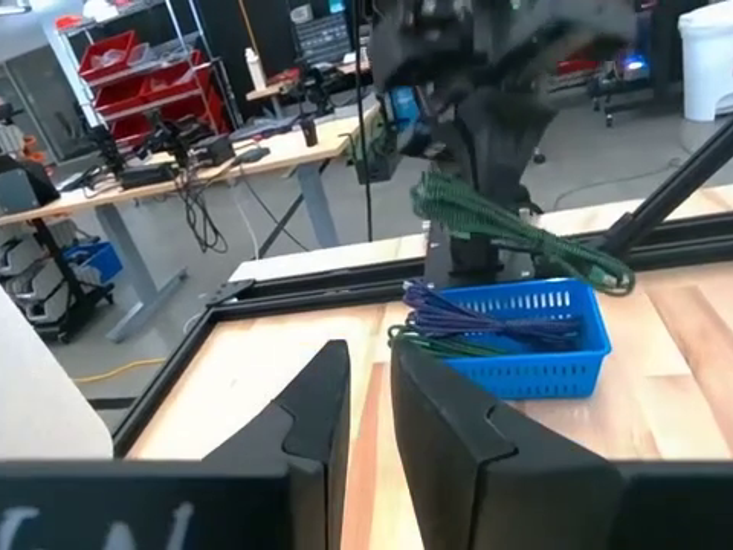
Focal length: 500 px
Checking the spot at pixel <509, 327> against the spot at pixel <101, 309>, the farther from the camera turns out to be the spot at pixel <101, 309>.
Between the blue basket @ <544, 375> and the spot at pixel <727, 35>, the lens is nearest to the blue basket @ <544, 375>.
Out of the spot at pixel <200, 202> and the spot at pixel <197, 48>, closest to the camera is the spot at pixel <200, 202>.
Between the spot at pixel <144, 51> and the spot at pixel <487, 358>, the more distant from the lens is the spot at pixel <144, 51>.
The blue basket @ <544, 375> and the spot at pixel <197, 48> are four hundred sixty-six centimetres apart.
From the spot at pixel <200, 202> to the spot at pixel <487, 358> it is one hundred eighty-one centimetres.
